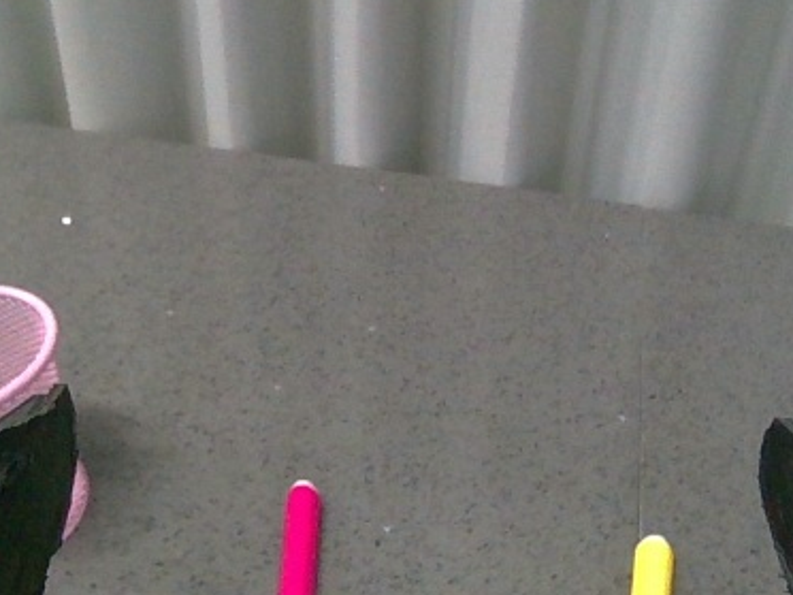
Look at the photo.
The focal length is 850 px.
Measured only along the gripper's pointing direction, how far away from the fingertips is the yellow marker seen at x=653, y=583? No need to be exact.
For the fingertips to be even with the yellow marker seen at x=653, y=583, the arm must advance 16 cm.

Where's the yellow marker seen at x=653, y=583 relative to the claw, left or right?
Measured against the claw, the yellow marker seen at x=653, y=583 lies right.

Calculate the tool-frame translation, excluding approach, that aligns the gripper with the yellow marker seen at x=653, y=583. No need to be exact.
The in-plane displacement from the gripper axis to the yellow marker seen at x=653, y=583 amounts to 12 cm to the right and 23 cm down.

